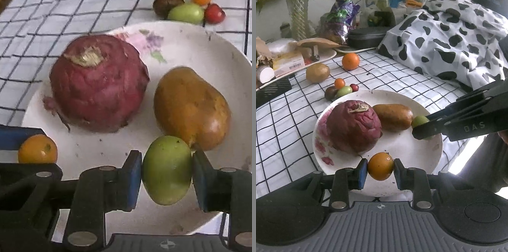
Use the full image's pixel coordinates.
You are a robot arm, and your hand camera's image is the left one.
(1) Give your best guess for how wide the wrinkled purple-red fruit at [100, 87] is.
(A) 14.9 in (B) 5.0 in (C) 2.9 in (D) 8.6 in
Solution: (C) 2.9 in
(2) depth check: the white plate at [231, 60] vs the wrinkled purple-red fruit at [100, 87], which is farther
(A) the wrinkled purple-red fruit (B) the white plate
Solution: (B) the white plate
